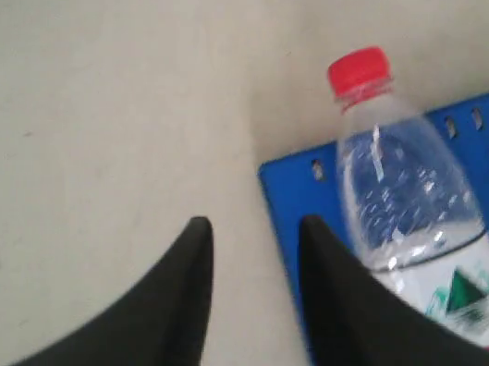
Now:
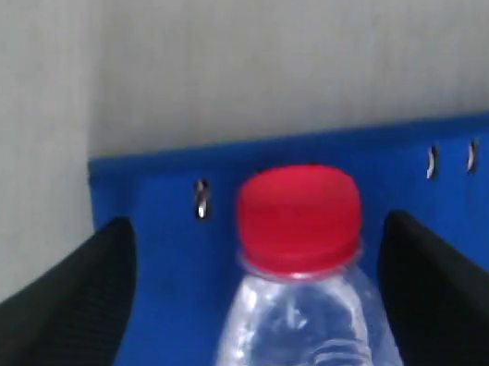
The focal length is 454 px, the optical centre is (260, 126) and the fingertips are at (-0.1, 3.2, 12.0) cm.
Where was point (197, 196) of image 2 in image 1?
[314, 169]
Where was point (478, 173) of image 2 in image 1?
[486, 129]
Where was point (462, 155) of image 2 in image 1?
[470, 120]
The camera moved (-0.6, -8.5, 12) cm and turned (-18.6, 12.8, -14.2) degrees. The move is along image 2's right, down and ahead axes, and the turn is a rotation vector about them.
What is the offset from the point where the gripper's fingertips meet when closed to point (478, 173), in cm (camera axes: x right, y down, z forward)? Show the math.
Match in image 1: (486, 129)
Lens distortion: small
With the camera's turn undone = (486, 129) rotated by (18.6, -12.8, 14.2) degrees = (386, 26)
Shift in y = 26 - 173 = -147 px
Pixels from centre = 26 - 126 = -100 px
Depth = (focal length · move down - pixels from centre · move ahead) / shift = (454 · (-8.5) - (-100) · 12) / (-147) = (-3859 - (-1200)) / (-147) = -2659 / (-147) = 18.1 cm
Right of the camera = (x - centre x) · depth / focal length = (478 - 260) · 18.1 / 454 = 8.7 cm
Down from the camera = (y - centre y) · depth / focal length = (173 - 126) · 18.1 / 454 = 1.9 cm
Offset = (right, down, depth) - fingertips = (8.7, 1.9, 18.1) - (-0.1, 3.2, 12.0) = (8.8, -1.3, 6.1) cm
Would closing now pinch that exact spot? no
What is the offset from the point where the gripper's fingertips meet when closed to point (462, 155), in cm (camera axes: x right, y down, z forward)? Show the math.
Match in image 1: (470, 120)
Lens distortion: small
With the camera's turn undone = (470, 120) rotated by (18.6, -12.8, 14.2) degrees = (376, 13)
Shift in y = 13 - 155 = -142 px
Pixels from centre = 13 - 126 = -113 px
Depth = (focal length · move down - pixels from centre · move ahead) / shift = (454 · (-8.5) - (-113) · 12) / (-142) = (-3859 - (-1356)) / (-142) = -2503 / (-142) = 17.6 cm
Right of the camera = (x - centre x) · depth / focal length = (462 - 260) · 17.6 / 454 = 7.8 cm
Down from the camera = (y - centre y) · depth / focal length = (155 - 126) · 17.6 / 454 = 1.1 cm
Offset = (right, down, depth) - fingertips = (7.8, 1.1, 17.6) - (-0.1, 3.2, 12.0) = (7.9, -2.1, 5.6) cm
Would closing now pinch that exact spot? no
